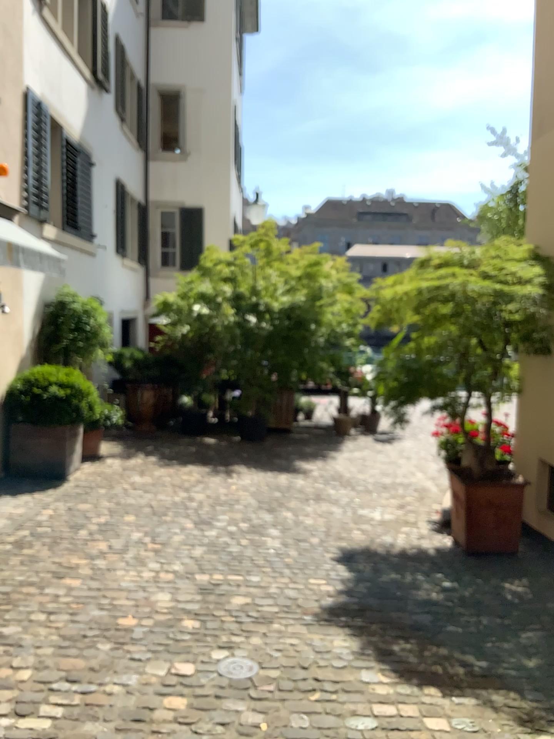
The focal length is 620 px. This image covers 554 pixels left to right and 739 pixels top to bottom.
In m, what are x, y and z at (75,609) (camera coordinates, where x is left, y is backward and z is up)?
(1.08, -3.33, -1.29)

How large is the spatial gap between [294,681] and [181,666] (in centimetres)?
50

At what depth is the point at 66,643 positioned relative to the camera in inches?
116

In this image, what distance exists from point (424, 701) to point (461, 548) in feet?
7.55

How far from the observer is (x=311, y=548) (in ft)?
15.3

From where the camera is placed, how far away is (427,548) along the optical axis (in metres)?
4.76

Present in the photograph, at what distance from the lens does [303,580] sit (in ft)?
13.0

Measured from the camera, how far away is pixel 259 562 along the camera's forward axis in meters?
4.27

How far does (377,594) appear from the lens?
376 centimetres

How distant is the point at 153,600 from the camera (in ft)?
11.5

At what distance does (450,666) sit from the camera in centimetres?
291

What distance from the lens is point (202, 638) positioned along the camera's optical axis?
10.0 feet

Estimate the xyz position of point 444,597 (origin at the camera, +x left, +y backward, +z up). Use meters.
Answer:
(-1.01, -3.77, -1.39)

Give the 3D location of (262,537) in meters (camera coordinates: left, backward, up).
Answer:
(0.12, -4.94, -1.34)
